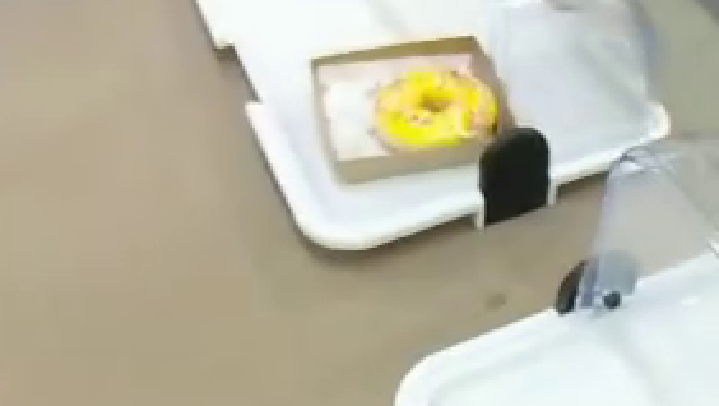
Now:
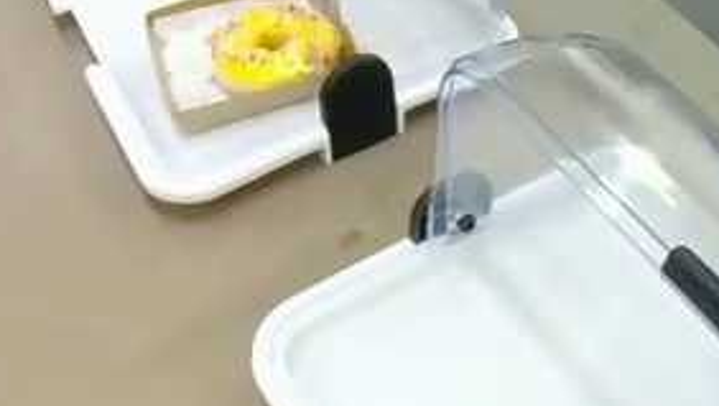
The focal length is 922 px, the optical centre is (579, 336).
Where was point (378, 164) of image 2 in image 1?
[528, 233]
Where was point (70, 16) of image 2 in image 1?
[231, 51]
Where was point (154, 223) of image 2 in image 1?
[306, 265]
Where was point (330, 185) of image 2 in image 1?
[480, 247]
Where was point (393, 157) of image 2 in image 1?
[543, 227]
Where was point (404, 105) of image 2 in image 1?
[557, 180]
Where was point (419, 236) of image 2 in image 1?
[566, 307]
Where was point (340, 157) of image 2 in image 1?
[492, 222]
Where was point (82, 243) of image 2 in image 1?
[232, 274]
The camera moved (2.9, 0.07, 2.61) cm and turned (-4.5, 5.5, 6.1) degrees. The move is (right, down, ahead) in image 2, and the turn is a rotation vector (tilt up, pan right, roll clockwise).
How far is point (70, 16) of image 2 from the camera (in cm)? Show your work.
Match in image 1: (231, 51)
Lens distortion: too large to triangulate
Depth ≈ 68.1 cm
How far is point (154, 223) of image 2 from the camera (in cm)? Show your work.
Match in image 1: (306, 265)
Lens distortion: too large to triangulate
Depth ≈ 57.7 cm
